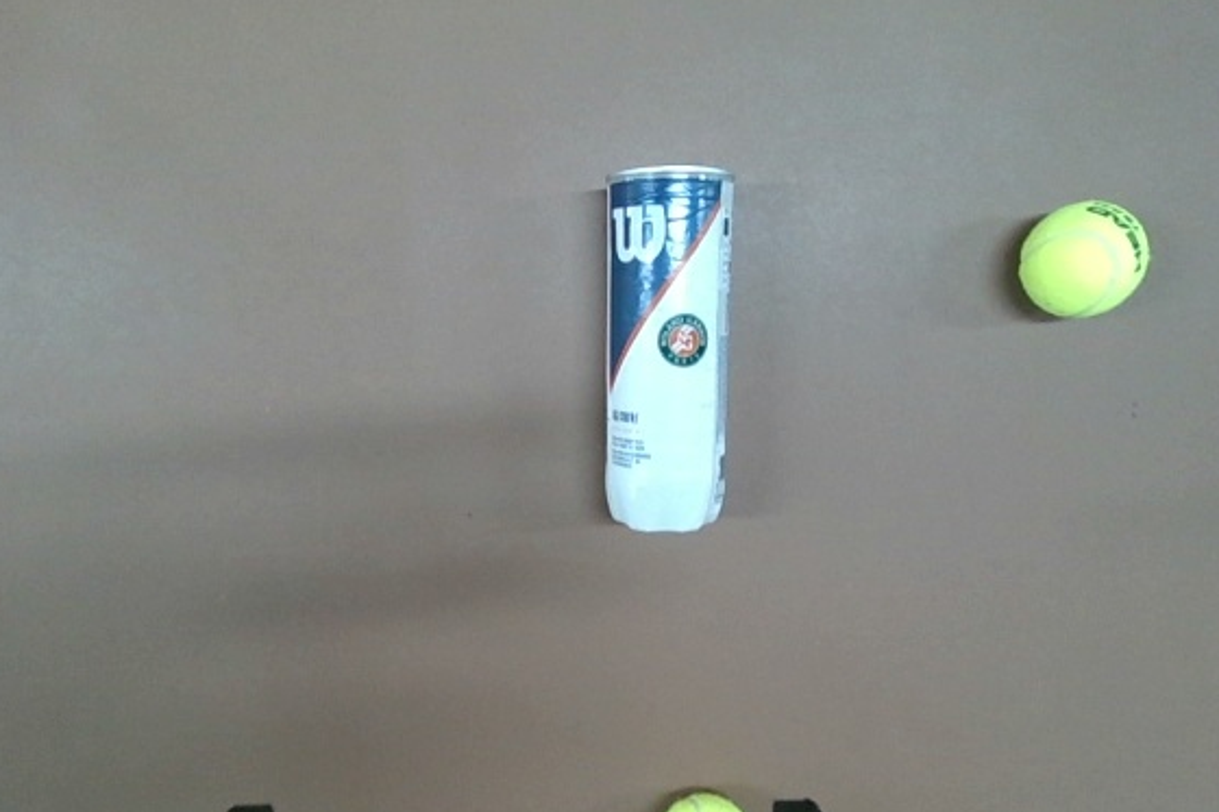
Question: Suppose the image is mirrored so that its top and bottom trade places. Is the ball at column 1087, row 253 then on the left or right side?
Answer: right

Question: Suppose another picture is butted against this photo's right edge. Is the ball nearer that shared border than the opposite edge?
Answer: yes

